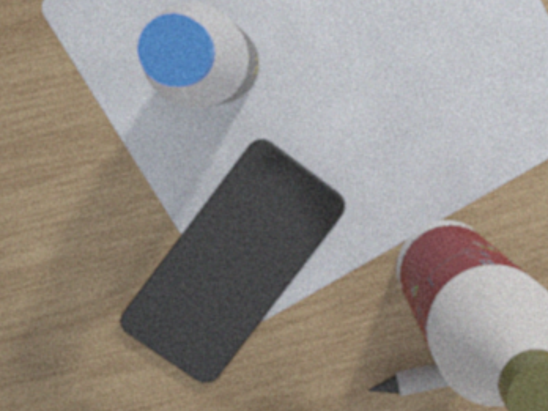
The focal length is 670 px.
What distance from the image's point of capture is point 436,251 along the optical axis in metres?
0.38

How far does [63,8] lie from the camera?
1.412 feet

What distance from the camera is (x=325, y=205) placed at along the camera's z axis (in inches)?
17.13

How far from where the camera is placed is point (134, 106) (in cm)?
43.8

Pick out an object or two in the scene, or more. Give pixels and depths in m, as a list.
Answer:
- phone [233,262]: 0.444 m
- bottle [488,326]: 0.288 m

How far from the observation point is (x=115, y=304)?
0.46 metres
